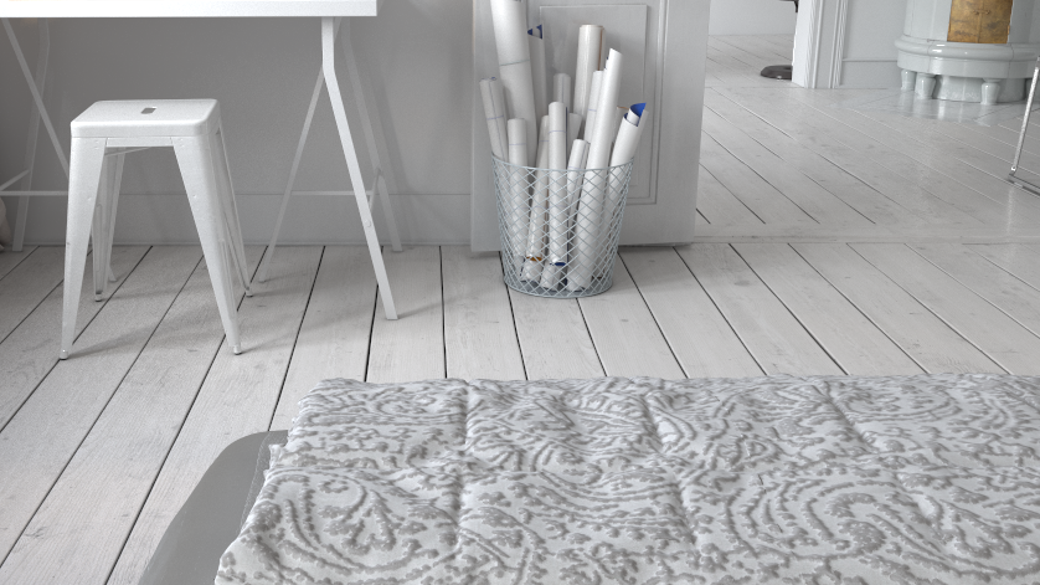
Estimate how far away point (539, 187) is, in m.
2.893
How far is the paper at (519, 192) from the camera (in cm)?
290.1
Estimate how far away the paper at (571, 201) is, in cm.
291.7
